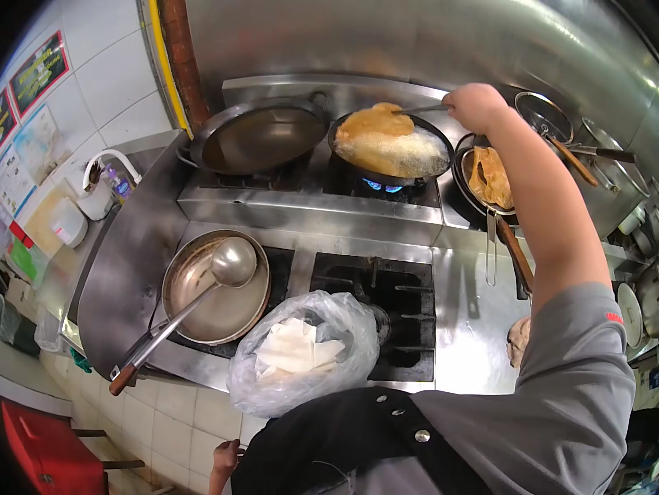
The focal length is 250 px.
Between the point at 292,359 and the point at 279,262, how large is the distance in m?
0.263

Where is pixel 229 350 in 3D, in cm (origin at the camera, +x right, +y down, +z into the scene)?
(-23.4, 23.5, 52.0)

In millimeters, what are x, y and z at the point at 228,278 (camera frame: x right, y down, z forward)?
(-254, 77, 601)

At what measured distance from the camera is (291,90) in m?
0.731

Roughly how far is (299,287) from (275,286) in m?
0.061

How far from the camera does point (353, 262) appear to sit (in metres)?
0.650

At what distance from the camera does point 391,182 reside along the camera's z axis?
587 mm

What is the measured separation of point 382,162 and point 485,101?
1.061ft

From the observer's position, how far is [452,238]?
2.224ft

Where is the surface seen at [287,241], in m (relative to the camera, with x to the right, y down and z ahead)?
(-0.114, -0.016, 0.681)

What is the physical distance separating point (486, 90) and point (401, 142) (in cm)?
34.1

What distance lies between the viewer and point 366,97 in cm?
85.5

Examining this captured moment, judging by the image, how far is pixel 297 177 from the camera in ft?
2.174

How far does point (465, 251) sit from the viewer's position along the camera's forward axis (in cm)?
66.2

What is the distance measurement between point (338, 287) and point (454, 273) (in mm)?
322

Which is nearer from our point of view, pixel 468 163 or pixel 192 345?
pixel 192 345

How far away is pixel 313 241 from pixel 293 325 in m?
0.237

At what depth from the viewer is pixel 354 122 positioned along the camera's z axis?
49.8 cm

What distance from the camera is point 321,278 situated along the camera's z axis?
0.620 metres
